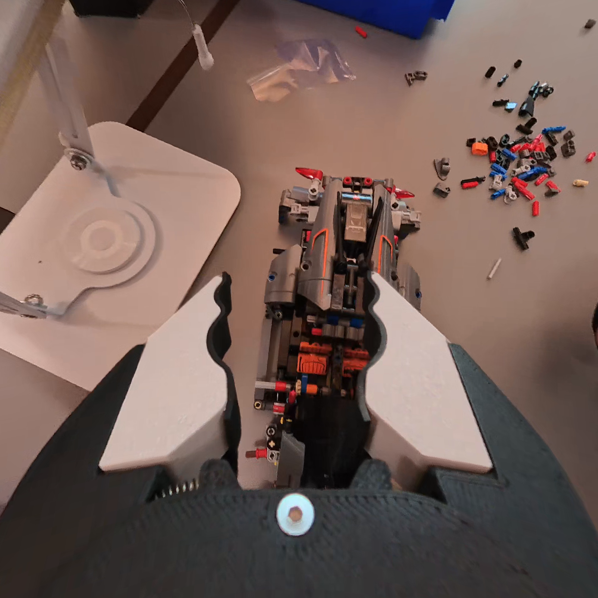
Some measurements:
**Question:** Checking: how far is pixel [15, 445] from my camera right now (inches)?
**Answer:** Roughly 8.8 in from the viewpoint.

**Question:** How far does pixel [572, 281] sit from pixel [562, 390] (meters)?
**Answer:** It's about 0.105 m.

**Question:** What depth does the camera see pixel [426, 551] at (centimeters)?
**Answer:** Maybe 4.4 cm.

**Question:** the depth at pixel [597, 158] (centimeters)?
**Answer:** It's roughly 32.8 cm from the lens.

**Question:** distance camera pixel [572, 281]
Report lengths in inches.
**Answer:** Around 11.4 in.

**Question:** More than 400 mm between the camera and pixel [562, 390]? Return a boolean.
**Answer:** false

